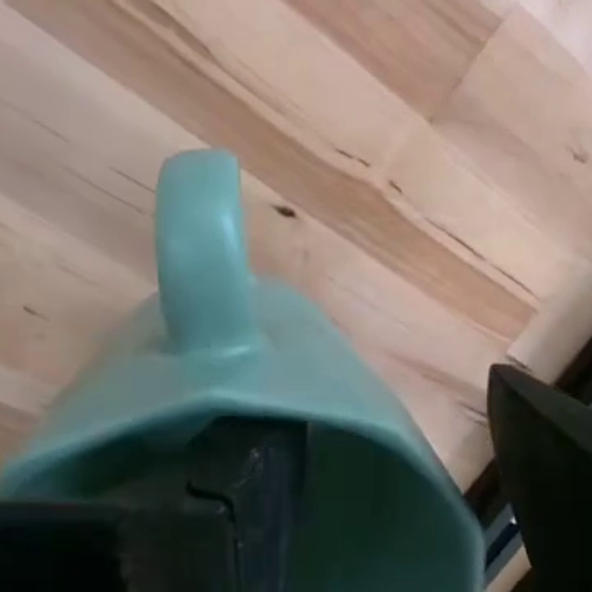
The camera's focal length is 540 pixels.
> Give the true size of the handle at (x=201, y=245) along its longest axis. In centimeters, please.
Looks like 3.3 cm.
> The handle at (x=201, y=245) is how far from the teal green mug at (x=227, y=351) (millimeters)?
Just about 18 mm.
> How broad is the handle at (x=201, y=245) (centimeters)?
It measures about 1.3 cm.
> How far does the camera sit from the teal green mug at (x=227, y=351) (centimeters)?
It's about 9.0 cm away.
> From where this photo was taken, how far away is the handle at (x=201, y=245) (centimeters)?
8.3 cm, roughly.
